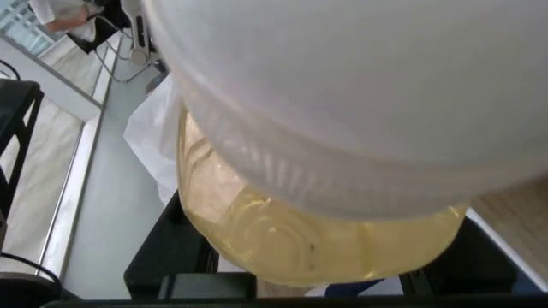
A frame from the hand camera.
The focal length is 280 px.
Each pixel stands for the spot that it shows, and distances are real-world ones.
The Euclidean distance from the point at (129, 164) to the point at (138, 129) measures 1.8 m.
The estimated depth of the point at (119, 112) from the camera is 2.3 m.
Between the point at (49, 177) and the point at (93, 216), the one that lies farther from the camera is the point at (49, 177).
